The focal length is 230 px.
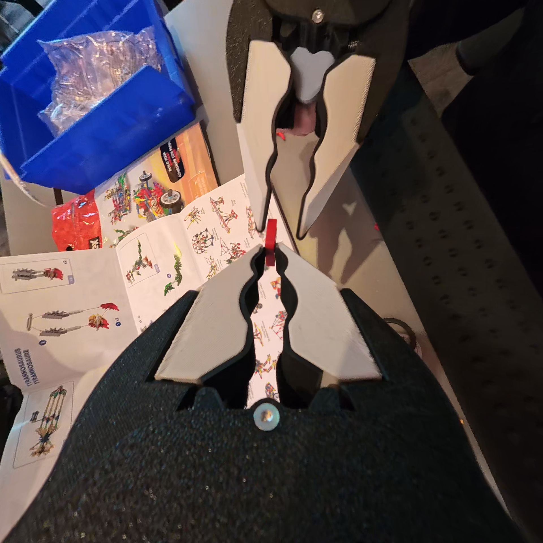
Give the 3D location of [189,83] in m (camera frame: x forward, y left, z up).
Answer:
(0.376, 0.136, 0.310)

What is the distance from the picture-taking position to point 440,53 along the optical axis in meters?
1.001

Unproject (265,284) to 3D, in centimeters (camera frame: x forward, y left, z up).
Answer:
(29.0, 0.8, -1.7)

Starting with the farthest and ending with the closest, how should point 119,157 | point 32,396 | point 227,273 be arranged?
point 119,157
point 32,396
point 227,273

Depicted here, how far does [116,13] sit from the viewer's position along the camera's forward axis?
0.360 metres

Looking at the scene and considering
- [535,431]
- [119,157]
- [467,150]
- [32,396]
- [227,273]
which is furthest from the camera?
[119,157]

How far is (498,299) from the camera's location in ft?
0.721

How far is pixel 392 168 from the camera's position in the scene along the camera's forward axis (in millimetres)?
257

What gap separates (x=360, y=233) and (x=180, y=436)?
27.8cm

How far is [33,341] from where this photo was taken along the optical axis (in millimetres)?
293

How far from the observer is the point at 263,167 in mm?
138

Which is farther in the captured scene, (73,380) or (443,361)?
(73,380)

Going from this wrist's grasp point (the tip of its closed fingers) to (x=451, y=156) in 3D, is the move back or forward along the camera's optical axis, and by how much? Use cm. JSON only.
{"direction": "forward", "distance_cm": 8.8}

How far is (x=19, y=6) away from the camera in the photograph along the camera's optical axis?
1.916 metres

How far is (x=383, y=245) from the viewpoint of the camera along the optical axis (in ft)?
0.893

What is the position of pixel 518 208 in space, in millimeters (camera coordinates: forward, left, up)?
(219, -238, 61)

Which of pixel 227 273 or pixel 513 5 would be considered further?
pixel 513 5

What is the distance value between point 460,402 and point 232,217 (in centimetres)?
32.8

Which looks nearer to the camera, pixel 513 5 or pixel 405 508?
pixel 405 508

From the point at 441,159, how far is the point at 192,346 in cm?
30.4

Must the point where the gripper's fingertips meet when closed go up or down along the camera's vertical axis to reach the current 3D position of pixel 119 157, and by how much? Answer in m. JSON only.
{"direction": "up", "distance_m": 0.175}

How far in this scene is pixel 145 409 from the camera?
5.6 centimetres

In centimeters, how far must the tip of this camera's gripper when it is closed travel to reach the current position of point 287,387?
20.5

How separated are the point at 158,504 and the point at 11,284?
0.406 meters

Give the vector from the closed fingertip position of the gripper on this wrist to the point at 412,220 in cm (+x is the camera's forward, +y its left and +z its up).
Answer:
(9.6, -15.3, 4.0)

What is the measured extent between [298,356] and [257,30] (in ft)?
0.538

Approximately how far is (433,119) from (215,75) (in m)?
0.324
